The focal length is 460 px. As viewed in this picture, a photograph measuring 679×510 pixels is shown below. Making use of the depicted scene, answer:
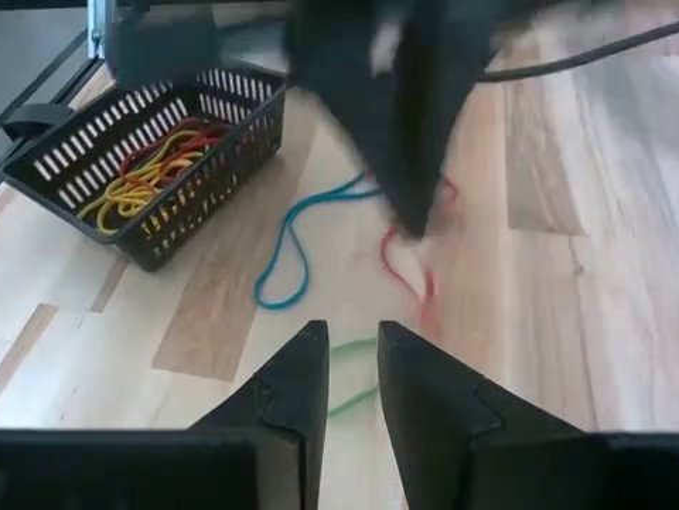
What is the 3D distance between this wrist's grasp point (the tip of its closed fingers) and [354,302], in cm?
13.7

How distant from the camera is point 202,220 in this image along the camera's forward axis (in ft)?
0.92

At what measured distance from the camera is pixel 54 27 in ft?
7.49

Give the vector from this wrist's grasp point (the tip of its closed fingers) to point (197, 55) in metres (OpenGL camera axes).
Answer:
(-0.043, 0.074, -0.015)

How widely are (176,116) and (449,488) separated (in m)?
0.33

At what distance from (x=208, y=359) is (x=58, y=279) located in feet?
0.39

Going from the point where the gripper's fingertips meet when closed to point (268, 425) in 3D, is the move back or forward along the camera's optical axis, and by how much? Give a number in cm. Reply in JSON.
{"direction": "back", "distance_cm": 5.0}

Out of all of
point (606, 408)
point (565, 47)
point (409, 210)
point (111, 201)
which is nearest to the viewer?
point (409, 210)

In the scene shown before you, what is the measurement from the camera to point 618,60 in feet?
1.18

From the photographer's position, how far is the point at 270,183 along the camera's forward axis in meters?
0.31

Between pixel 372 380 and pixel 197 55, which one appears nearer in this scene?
pixel 197 55

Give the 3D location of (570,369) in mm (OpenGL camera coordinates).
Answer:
(106, -52, -217)

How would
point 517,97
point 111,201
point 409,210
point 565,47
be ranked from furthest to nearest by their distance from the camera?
1. point 565,47
2. point 517,97
3. point 111,201
4. point 409,210

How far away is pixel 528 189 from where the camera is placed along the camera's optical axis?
0.29 meters

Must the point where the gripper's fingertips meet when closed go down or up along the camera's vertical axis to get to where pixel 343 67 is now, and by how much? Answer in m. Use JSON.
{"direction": "up", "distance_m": 0.078}

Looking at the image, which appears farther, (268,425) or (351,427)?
(351,427)

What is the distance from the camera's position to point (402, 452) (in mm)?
88

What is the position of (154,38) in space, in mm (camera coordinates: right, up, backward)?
(-50, 59, -121)

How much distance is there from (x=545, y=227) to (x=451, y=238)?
0.174 ft

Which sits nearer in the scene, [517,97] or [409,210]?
[409,210]

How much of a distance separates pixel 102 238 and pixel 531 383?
0.21 metres

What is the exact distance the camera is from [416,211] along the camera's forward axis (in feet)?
0.59

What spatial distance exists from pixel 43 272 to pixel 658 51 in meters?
0.47

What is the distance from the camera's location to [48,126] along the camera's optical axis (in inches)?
14.29

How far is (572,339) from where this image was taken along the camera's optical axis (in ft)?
0.74

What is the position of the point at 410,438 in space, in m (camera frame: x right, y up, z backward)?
(0.013, -0.033, -0.082)

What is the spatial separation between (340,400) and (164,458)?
0.19 metres
